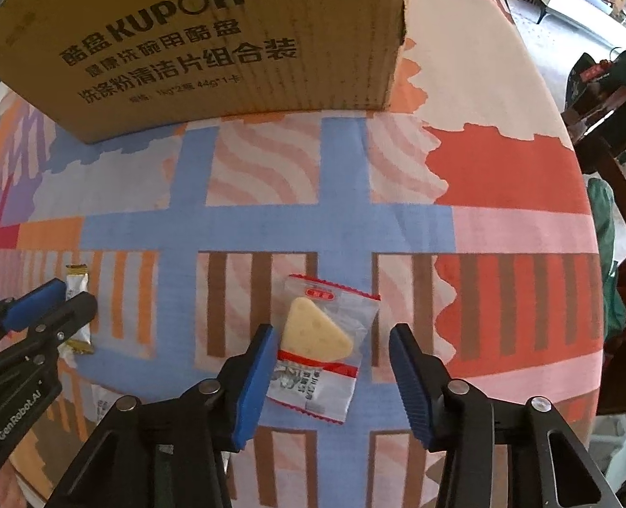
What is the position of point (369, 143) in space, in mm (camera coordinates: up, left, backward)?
(59, -29, -148)

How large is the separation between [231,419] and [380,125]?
0.154 metres

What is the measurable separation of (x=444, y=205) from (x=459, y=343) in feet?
0.226

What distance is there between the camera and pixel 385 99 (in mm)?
139

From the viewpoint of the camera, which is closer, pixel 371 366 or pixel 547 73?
pixel 371 366

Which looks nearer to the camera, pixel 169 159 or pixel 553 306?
pixel 553 306

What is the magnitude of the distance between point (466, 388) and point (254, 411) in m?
0.064

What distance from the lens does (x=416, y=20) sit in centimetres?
16.8

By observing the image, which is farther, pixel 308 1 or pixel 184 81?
pixel 184 81

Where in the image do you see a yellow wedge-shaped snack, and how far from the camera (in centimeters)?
(316, 348), 12.1 centimeters

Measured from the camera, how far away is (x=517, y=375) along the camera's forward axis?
115mm

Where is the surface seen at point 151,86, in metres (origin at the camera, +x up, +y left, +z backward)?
(0.090, 0.089, -0.123)

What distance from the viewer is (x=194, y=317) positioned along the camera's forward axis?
140 millimetres

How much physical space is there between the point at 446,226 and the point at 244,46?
0.128 metres

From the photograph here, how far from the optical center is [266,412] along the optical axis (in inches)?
5.00

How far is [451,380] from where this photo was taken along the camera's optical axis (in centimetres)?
7.7

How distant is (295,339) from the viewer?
0.123 metres

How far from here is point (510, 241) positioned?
0.129m
